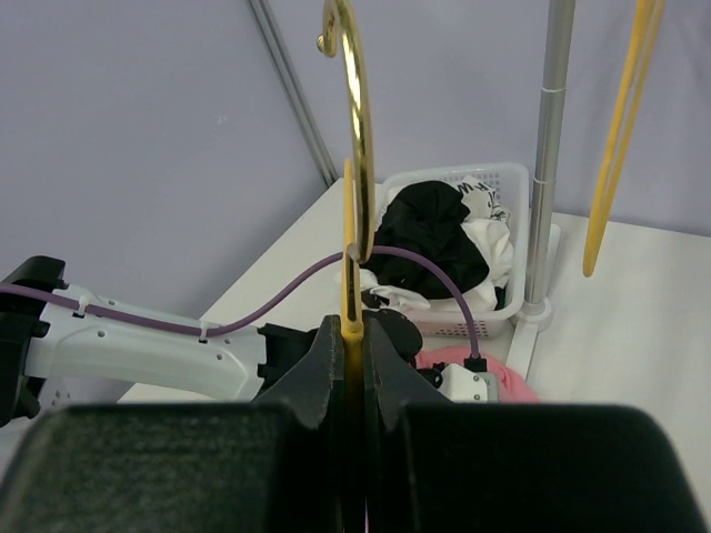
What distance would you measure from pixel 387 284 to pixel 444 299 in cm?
8.3

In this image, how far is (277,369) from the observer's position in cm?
40.3

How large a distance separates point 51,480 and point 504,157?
83.2cm

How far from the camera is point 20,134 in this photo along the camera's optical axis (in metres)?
0.622

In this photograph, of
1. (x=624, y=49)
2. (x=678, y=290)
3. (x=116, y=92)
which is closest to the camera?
(x=624, y=49)

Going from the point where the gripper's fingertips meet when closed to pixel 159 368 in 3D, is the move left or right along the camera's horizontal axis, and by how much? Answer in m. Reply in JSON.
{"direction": "left", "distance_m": 0.164}

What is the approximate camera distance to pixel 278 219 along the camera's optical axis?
104.6 cm

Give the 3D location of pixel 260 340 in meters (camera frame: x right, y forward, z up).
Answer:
(-0.093, 0.408, -0.065)

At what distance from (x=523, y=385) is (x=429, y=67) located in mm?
536

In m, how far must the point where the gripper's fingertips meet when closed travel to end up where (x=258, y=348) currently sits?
0.271

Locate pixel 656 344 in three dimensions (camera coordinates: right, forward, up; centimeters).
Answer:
(39.3, 57.1, -9.8)

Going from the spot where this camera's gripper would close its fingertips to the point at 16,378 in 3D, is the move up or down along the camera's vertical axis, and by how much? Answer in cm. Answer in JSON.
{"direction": "down", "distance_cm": 5.6}

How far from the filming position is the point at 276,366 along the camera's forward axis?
404mm

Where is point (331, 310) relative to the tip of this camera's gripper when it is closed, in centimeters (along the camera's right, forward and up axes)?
(-5.0, 64.1, -5.1)

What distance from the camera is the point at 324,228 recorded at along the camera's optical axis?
976 millimetres

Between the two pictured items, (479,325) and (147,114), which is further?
(147,114)

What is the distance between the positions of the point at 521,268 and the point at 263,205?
617mm

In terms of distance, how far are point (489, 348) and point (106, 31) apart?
30.06 inches

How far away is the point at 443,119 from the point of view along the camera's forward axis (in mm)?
800

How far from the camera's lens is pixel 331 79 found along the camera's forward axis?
0.890m

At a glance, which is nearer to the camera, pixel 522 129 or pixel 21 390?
pixel 21 390

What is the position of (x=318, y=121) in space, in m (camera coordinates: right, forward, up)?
(-0.097, 1.012, 0.349)

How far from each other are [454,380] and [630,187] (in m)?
0.481

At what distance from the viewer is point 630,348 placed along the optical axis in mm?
579

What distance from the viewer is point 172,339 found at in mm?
362

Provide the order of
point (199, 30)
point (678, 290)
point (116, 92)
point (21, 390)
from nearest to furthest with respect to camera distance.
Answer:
1. point (21, 390)
2. point (678, 290)
3. point (116, 92)
4. point (199, 30)

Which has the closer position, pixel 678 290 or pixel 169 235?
pixel 678 290
